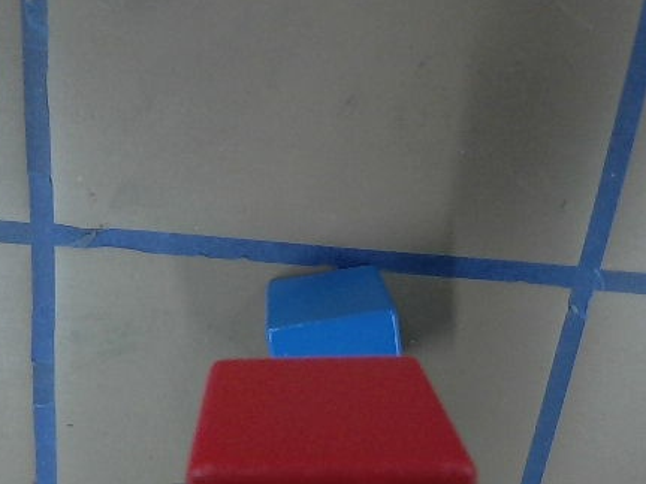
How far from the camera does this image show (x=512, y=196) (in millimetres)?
300

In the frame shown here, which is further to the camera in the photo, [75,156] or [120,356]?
[120,356]

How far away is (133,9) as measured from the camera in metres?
0.264

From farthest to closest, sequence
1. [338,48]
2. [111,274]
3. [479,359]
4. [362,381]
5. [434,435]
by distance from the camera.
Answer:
[479,359], [111,274], [338,48], [362,381], [434,435]

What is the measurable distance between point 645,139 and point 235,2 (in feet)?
0.572

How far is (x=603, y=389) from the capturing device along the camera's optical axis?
33.2 centimetres

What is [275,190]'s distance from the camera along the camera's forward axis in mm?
291

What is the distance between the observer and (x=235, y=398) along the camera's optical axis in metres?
0.143

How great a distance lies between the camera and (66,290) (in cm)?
29.7

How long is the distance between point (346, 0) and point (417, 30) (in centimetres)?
3.0

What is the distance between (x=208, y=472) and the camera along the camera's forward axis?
0.118 m

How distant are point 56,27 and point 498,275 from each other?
0.209 metres

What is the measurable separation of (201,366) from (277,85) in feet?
0.425

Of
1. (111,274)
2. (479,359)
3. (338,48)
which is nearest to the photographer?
(338,48)

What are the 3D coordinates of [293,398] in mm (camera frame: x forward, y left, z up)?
(143, 6, -32)

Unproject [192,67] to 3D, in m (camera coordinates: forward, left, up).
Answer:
(0.273, 0.051, 0.068)

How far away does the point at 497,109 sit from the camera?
28.8 cm

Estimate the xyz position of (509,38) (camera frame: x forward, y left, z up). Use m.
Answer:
(0.280, -0.072, 0.079)

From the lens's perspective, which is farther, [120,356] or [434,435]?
[120,356]

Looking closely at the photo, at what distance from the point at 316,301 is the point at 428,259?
0.059 m

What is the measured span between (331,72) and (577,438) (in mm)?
209

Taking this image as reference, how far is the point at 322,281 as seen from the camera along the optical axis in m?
0.292

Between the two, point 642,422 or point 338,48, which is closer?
point 338,48
